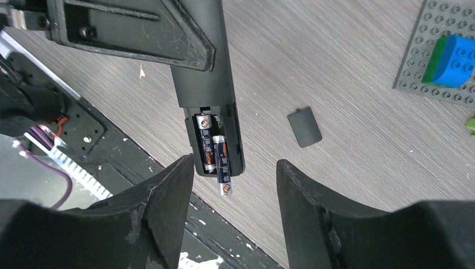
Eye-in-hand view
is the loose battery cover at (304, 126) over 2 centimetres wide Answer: Yes
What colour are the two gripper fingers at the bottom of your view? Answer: Black
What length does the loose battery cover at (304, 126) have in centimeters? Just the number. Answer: 6.0
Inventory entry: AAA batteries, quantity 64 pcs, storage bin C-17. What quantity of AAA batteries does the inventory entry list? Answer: The entry lists 64 pcs of AAA batteries.
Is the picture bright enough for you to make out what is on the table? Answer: Yes, the scene is lit well enough to make out the objects on the table.
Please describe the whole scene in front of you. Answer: A black device with an open battery compartment and batteries showing is on a grey surface, with a small dark cover lying loose nearby. A studded plate with toy bricks is at the upper right, and dark equipment and cables are at the left. Two gripper fingers reach in from the bottom, and another dark arm-like part enters from the upper left.
